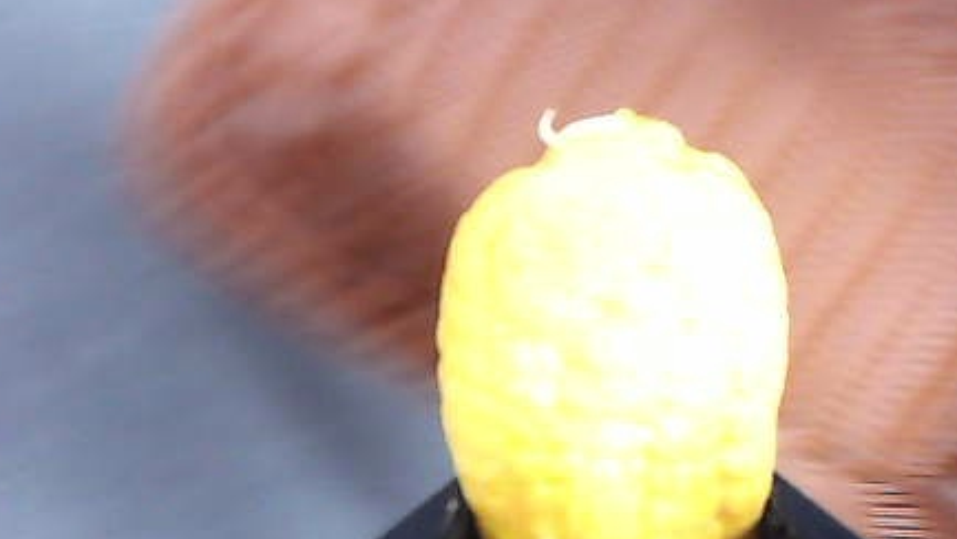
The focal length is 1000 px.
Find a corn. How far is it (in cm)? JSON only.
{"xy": [613, 305], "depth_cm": 10.4}
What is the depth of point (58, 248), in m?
0.38
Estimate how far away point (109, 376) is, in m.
0.37
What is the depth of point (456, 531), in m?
0.12
